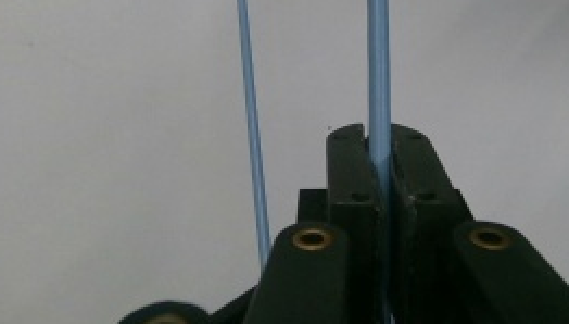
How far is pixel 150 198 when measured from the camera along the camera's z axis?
264 mm

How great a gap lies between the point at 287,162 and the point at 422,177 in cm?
19.0

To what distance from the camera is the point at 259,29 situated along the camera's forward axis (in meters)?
0.31

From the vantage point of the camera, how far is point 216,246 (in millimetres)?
249

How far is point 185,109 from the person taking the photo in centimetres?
28.8

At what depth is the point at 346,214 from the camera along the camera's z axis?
0.08m

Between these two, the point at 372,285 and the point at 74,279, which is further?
the point at 74,279

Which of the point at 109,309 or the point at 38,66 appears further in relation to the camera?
the point at 38,66

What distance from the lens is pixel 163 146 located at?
27.8cm

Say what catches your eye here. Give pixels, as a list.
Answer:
- blue hanger (378,40)

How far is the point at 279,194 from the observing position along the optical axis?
0.26 m

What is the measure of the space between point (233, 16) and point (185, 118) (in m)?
0.08

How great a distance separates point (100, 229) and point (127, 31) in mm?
137

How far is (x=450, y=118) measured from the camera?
10.67 inches

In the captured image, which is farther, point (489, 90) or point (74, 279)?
point (489, 90)

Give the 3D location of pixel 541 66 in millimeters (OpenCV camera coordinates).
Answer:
(163, -60, 282)

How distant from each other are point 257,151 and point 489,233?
210 mm

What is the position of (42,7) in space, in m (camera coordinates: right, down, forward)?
(-0.167, -0.107, 0.335)
